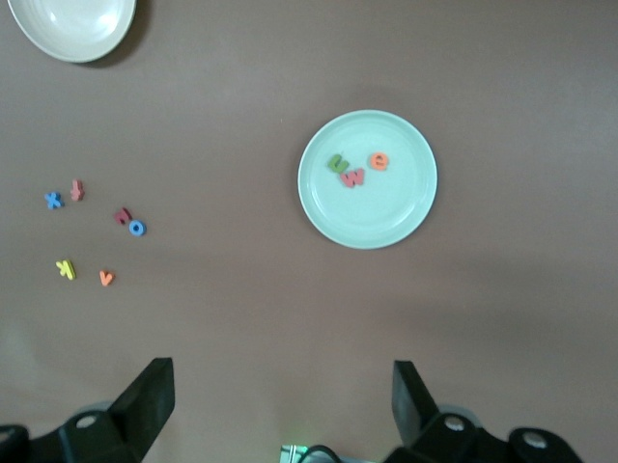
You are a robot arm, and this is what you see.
**What's the spacing between the jaw tips and the blue plate at 372,214?
1) 42.7 cm
2) 76.2 cm**
1)

